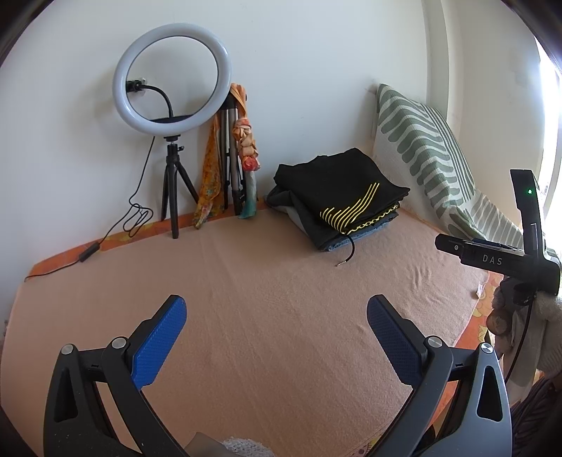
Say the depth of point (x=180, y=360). 22.0 cm
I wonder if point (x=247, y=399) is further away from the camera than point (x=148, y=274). No
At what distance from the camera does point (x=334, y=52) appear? 48.5 cm
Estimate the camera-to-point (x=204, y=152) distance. 47.4 cm
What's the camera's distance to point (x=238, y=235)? 45.9 cm
